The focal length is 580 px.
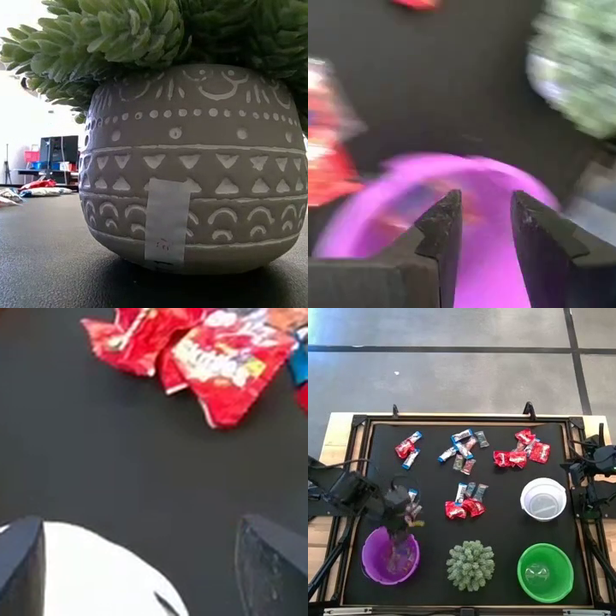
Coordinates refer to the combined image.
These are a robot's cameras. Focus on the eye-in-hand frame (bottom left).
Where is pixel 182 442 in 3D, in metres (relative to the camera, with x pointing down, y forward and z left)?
(-0.013, 0.363, -0.017)

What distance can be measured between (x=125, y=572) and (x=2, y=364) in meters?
0.23

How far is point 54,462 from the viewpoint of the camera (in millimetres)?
382

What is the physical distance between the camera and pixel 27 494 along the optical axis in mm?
380

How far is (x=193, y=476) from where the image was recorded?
354 millimetres

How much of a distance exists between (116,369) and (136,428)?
4.7 centimetres

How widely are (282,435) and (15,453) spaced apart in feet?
0.58

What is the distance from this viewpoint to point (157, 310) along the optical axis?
378 millimetres

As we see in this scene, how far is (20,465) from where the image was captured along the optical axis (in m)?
0.39

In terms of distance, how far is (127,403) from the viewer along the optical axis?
382 millimetres

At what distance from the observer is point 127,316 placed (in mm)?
397

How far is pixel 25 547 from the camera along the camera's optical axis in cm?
8.6

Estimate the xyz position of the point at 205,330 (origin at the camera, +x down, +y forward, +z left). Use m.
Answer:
(-0.085, 0.373, -0.032)

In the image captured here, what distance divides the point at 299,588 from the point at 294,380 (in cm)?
29.0

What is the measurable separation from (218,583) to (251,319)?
0.17 meters

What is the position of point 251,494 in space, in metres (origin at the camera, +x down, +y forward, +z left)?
(0.018, 0.342, -0.056)

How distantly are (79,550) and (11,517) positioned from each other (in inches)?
5.60

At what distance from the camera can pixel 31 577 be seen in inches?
3.34
